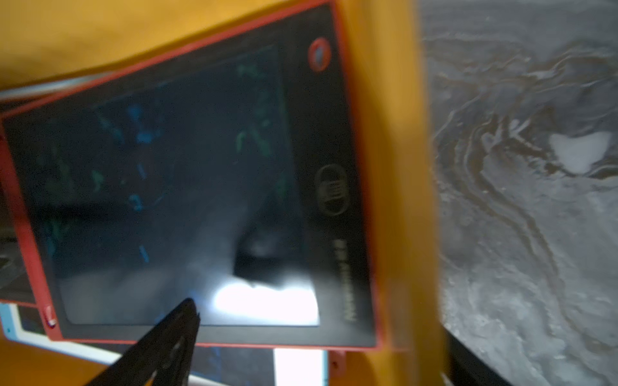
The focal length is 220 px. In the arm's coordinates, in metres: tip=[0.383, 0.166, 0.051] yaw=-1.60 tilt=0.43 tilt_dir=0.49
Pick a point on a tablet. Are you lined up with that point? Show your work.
Tablet: pixel (220, 365)
Where the gripper would land: (307, 297)
Offset right in the image ~ -0.056 m
Offset up in the image ~ -0.054 m
Image right, in the arm's axes = (cos(yaw), sin(yaw)) = (cos(-1.60), sin(-1.60)) = (-0.029, -1.000)
Image up, in the arm's axes = (-sin(yaw), cos(yaw)) = (1.000, -0.029)
Move = offset right * image right + offset up * image up = -0.056 * (-0.029, -1.000) + (-0.054) * (1.000, -0.029) = (-0.052, 0.058) m
Goal = tip + move = (0.383, 0.166) + (-0.052, 0.058) = (0.331, 0.224) m
Length of the move = sqrt((-0.052)**2 + 0.058**2) = 0.078 m
Lined up (within 0.02 m)? 0.078 >= 0.02, so no
